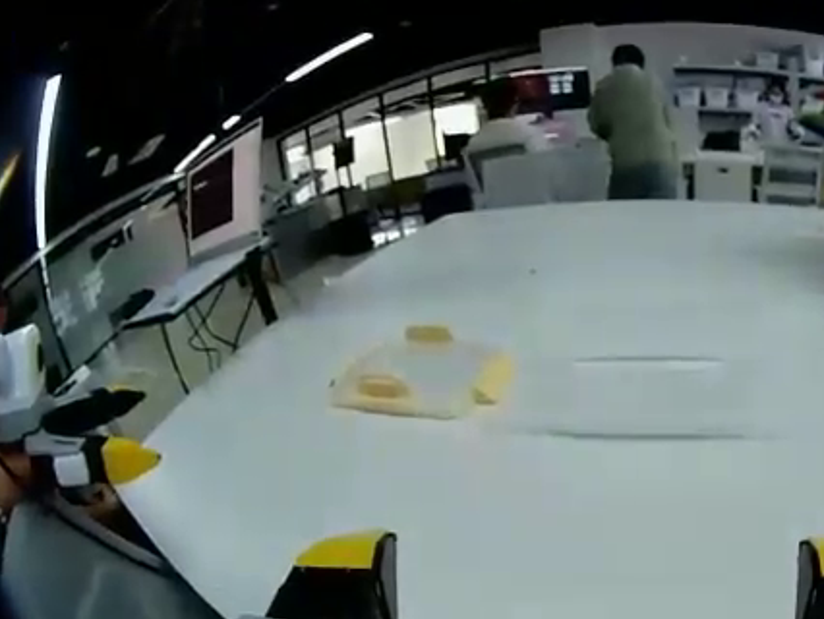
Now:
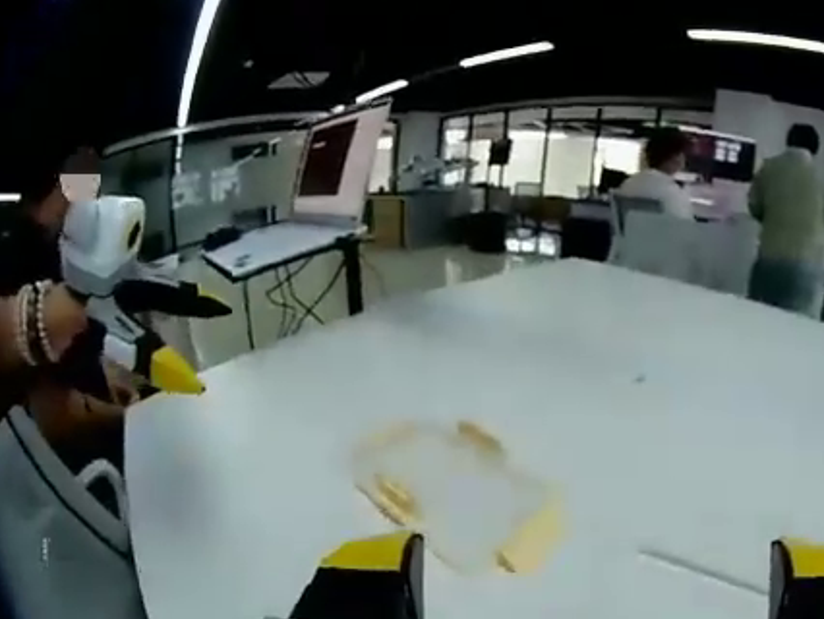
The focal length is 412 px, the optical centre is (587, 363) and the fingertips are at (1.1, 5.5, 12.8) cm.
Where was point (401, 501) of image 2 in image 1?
[386, 390]
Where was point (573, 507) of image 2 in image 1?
[517, 352]
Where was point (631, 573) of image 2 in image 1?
[577, 374]
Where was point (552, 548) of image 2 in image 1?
[514, 378]
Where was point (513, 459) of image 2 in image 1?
[460, 338]
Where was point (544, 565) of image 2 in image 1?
[512, 390]
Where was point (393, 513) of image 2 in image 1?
[381, 405]
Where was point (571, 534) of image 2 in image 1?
[523, 366]
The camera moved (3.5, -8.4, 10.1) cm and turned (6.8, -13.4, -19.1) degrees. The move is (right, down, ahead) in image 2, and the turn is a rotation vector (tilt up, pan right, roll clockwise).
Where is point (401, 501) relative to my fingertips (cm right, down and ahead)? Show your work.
In image 1: (386, 390)
Lens distortion: too large to triangulate
Estimated depth ~ 26.7 cm
Right of the camera ~ -13.6 cm
Down from the camera ~ 10.1 cm
From the fingertips = (right, down, depth) - fingertips = (-13.6, 10.1, 26.7) - (1.1, 5.5, 12.8) = (-14.7, 4.6, 13.9) cm
Between the fingers? no
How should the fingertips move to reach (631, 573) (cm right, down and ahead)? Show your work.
In image 1: (577, 374)
Lens distortion: too large to triangulate
Estimated depth ~ 26.3 cm
Right of the camera ~ 3.1 cm
Down from the camera ~ 14.9 cm
From the fingertips = (right, down, depth) - fingertips = (3.1, 14.9, 26.3) - (1.1, 5.5, 12.8) = (2.0, 9.4, 13.5) cm
Between the fingers? no
